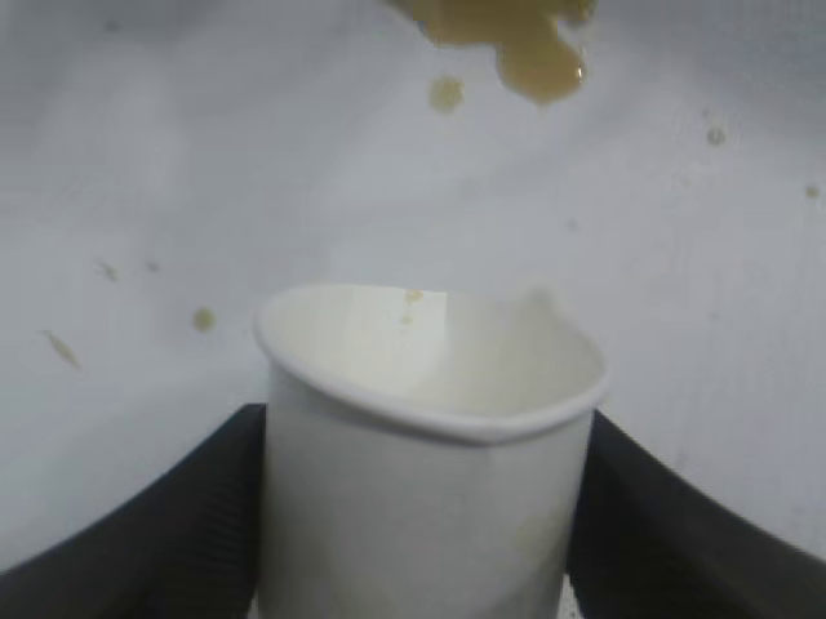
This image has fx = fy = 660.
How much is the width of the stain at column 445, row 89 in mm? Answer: around 11 millimetres
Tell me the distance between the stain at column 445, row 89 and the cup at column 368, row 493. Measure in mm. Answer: around 157 millimetres
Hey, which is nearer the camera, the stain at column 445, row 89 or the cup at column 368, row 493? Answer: the cup
